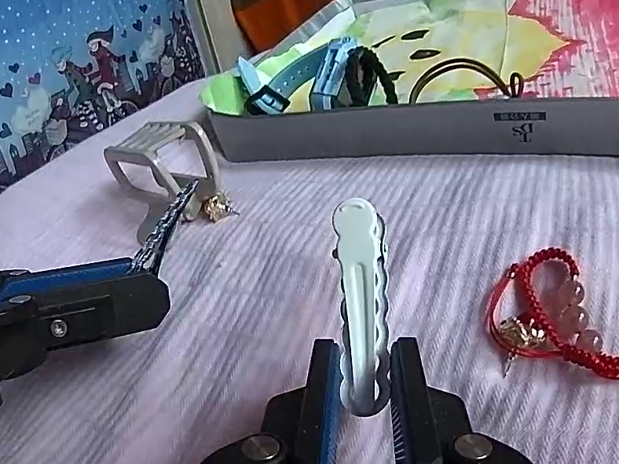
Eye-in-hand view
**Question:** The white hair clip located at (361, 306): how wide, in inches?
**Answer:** 0.5 in.

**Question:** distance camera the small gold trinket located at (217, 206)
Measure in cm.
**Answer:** 22.3 cm.

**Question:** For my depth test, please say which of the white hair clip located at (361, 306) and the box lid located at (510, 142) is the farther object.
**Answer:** The box lid.

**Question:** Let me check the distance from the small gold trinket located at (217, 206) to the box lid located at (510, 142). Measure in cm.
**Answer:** 14.0 cm.

